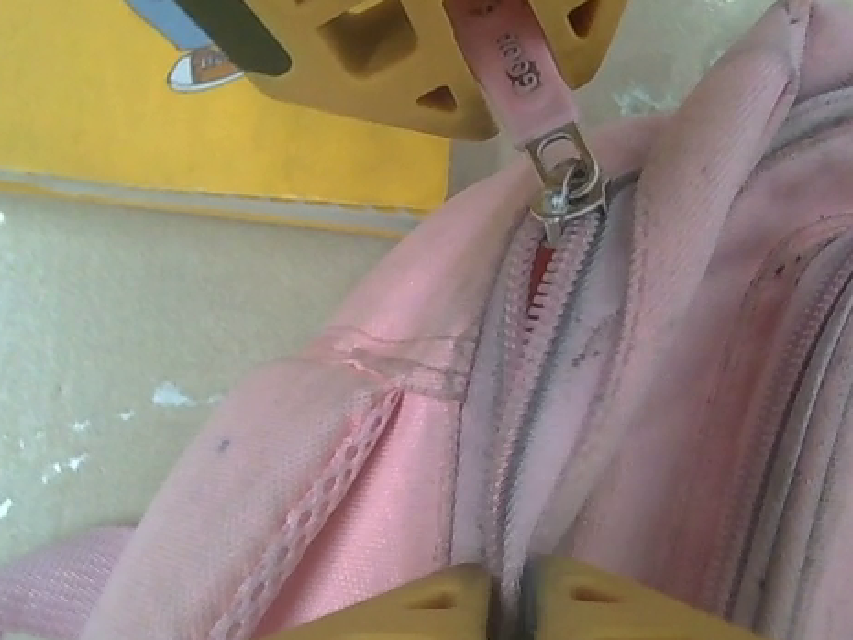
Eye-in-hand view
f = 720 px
<question>If the bag seen at x=791, y=391 were dragged vertically to the bottom of the photo, would the bottom-right quarter contain it?
a) yes b) no</question>
<answer>a)</answer>
<question>Suppose a toy car drives from the pink webbing strap seen at x=44, y=595 straight to the photo's left side. Does it have to cross the middle of the photo?
a) no b) yes</question>
<answer>a)</answer>
